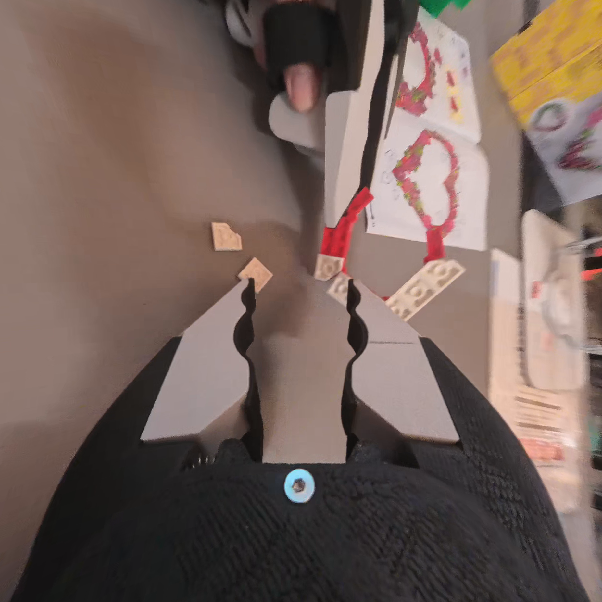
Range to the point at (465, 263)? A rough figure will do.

About 27 cm

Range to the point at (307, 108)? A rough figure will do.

About 14 cm

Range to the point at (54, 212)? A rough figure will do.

About 13 cm

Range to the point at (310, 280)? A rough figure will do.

About 19 cm

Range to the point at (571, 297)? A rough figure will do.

About 36 cm

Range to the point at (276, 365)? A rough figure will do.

About 17 cm

